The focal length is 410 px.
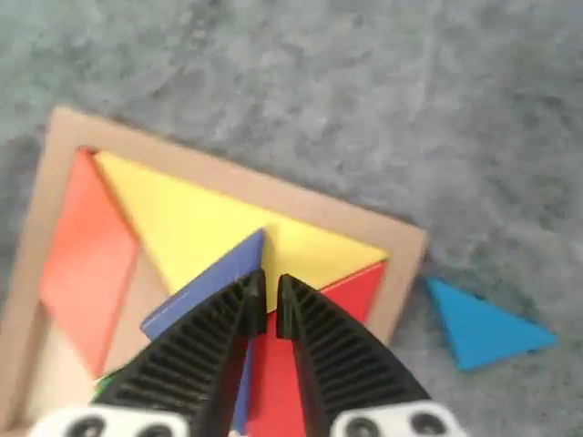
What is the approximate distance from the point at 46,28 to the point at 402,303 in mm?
145

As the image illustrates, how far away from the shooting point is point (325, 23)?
0.131 meters

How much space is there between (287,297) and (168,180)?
5.2 centimetres

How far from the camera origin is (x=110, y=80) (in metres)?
0.135

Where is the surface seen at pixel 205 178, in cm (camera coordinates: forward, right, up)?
(12.9, -2.5, 1.1)

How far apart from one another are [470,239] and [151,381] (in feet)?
0.358

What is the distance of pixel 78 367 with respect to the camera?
13.8 centimetres

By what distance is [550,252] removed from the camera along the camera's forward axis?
142 millimetres

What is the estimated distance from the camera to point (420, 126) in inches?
5.32

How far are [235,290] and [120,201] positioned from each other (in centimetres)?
5.0

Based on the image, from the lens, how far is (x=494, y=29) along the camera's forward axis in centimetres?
13.2

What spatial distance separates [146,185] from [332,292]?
6.7 centimetres

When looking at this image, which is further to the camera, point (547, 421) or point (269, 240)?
point (547, 421)

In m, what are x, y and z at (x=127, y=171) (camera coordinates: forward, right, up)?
(0.129, -0.050, 0.013)

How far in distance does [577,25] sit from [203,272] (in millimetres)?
144

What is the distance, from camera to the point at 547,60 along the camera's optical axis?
0.134 m

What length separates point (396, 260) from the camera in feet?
0.430

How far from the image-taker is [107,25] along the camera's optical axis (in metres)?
0.133

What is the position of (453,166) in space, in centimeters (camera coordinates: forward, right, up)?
(13.7, 5.5, 1.6)

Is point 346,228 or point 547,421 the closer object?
point 346,228
